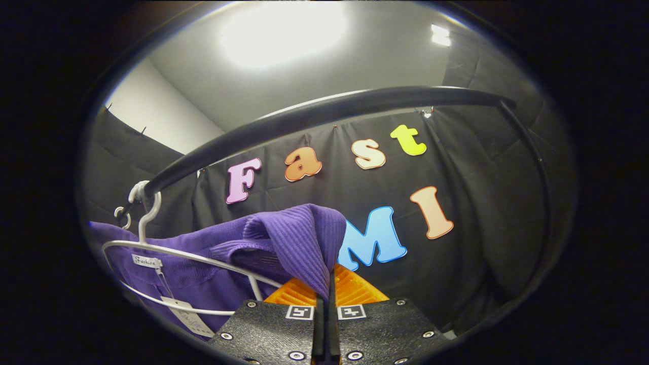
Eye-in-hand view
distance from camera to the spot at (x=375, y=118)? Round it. Around 103 centimetres
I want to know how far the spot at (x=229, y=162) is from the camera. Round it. Around 112 centimetres
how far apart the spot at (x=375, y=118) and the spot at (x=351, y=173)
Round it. Around 53 centimetres
